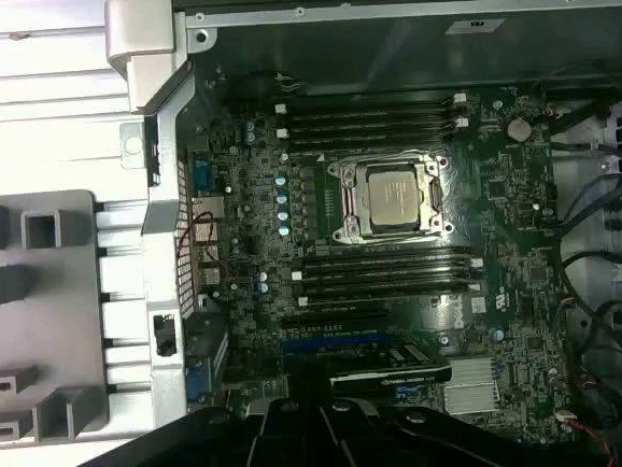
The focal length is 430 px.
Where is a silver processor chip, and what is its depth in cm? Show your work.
Pixel: (395, 198)
Endpoints: (393, 171), (393, 225)
Size in pixels = 225 - 171 = 54 px
Physical size ~ 4.4 cm
Distance = focal length * physical size / size in pixels = 430 * 4.4 / 54 = 35.0 cm
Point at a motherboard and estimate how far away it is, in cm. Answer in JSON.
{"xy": [373, 241], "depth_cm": 35.6}
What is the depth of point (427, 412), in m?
0.116
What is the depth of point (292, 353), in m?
0.351
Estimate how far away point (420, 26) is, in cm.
23.1
